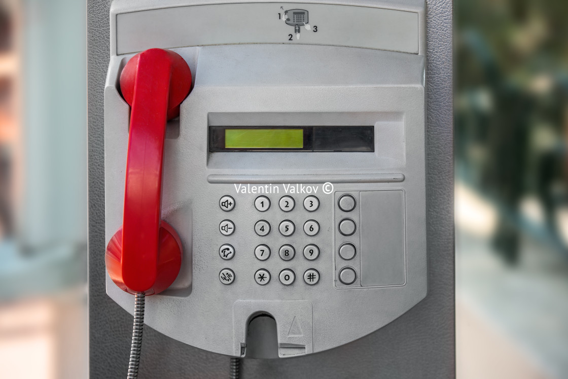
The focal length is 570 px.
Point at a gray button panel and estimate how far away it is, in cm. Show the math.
Location: (347, 240)
Edge pixels: (347, 192), (348, 287)
Size in pixels = √((348 - 347)² + (287 - 192)²) = 95 px
Actual size ≈ 8.4 cm
Depth = focal length × actual size / size in pixels = 570 × 8.4 / 95 = 50.4 cm
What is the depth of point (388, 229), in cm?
50.1
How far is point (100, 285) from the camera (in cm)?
56.8
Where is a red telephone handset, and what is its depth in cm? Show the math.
Location: (142, 207)
Edge pixels: (138, 293), (155, 48)
Size in pixels = √((155 - 138)² + (293 - 48)²) = 246 px
Actual size ≈ 20.7 cm
Depth = focal length × actual size / size in pixels = 570 × 20.7 / 246 = 48.0 cm
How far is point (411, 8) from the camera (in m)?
0.527
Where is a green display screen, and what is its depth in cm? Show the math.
Location: (264, 138)
Edge pixels: (225, 138), (303, 138)
Size in pixels = 303 - 225 = 78 px
Actual size ≈ 7.1 cm
Depth = focal length × actual size / size in pixels = 570 × 7.1 / 78 = 51.9 cm
